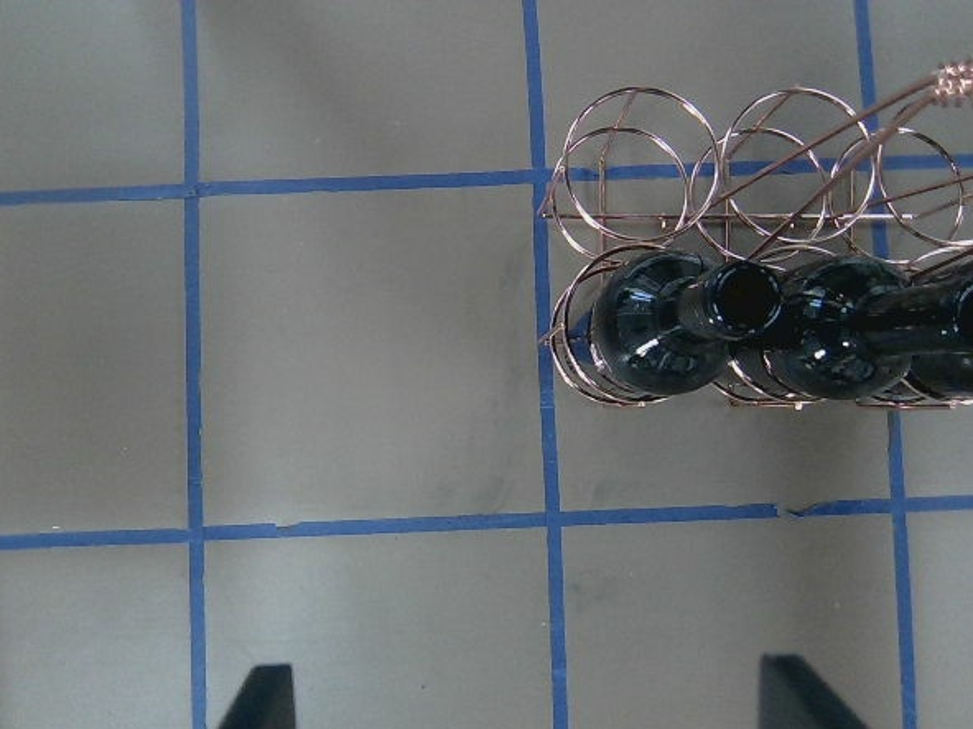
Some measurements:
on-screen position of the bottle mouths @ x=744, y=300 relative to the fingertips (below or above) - above
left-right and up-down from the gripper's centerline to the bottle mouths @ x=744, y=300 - 3 inches to the right, 3 inches up
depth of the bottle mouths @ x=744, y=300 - 11 inches
